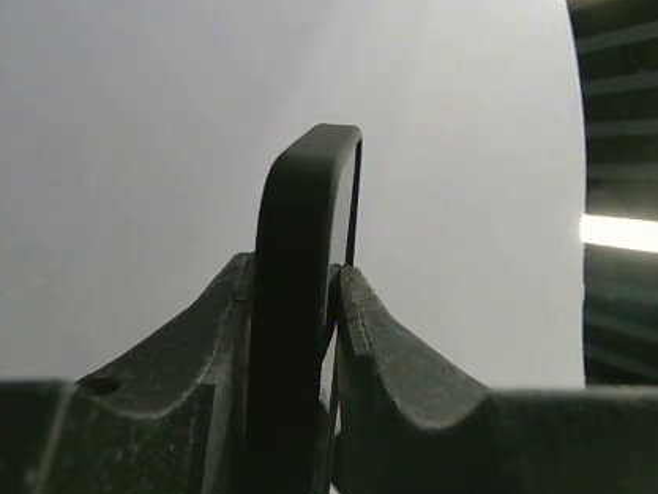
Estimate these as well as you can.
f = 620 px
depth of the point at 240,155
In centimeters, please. 65.5 cm
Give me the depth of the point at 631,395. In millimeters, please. 36 mm
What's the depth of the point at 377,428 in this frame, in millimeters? 79 mm
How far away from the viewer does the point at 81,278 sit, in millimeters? 619 mm
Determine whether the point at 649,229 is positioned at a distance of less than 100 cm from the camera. No
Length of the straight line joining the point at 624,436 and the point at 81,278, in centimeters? 64.3 cm
